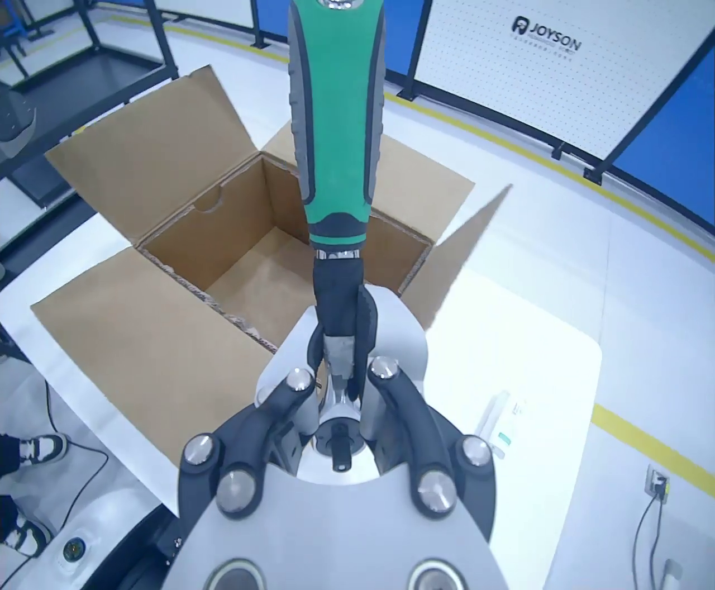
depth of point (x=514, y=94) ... 6 feet
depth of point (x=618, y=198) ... 6 feet
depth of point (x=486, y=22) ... 5 feet
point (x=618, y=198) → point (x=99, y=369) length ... 9 feet
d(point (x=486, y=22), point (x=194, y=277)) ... 8 feet
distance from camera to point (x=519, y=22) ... 5 feet
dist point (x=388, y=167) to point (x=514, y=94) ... 7 feet
